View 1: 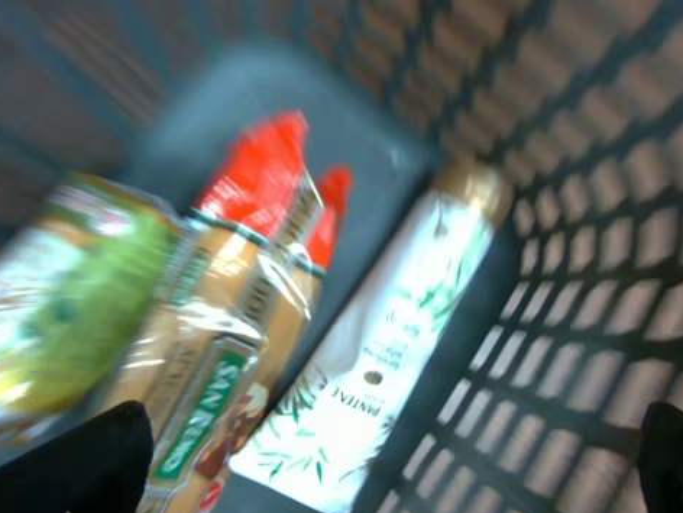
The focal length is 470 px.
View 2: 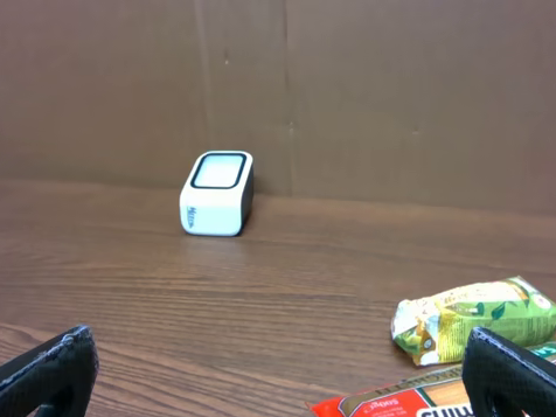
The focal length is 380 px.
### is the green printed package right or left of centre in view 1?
Left

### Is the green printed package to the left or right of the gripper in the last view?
Right

